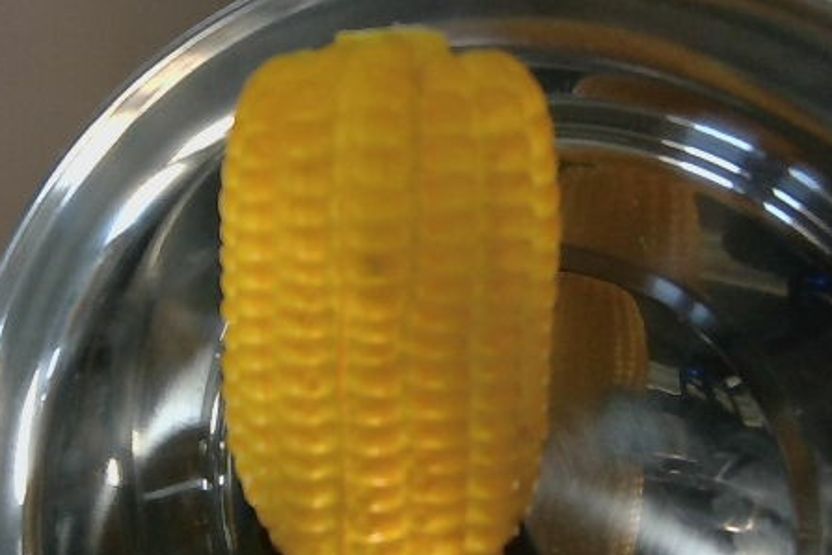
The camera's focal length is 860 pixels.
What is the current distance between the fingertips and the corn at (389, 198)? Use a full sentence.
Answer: The separation between the fingertips and the corn at (389, 198) measures 8.2 cm.
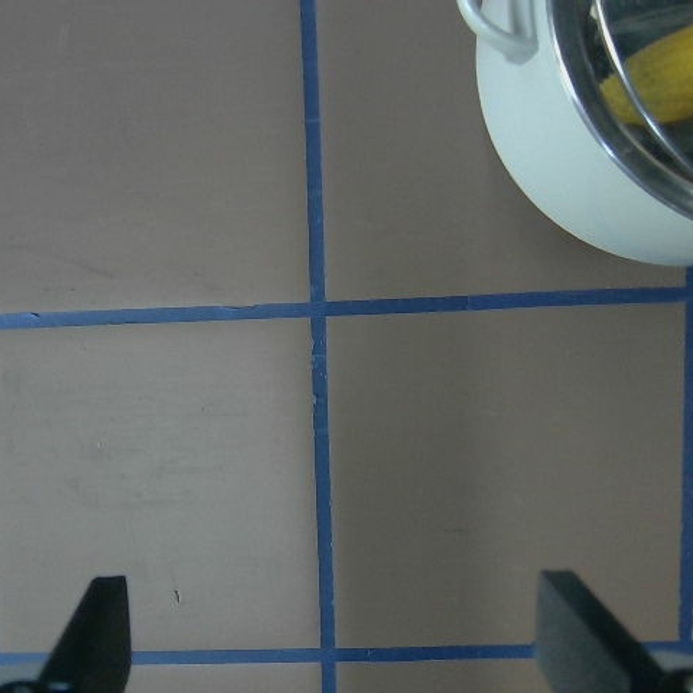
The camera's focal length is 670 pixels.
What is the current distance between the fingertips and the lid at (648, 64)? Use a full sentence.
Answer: The separation between the fingertips and the lid at (648, 64) measures 32.7 cm.
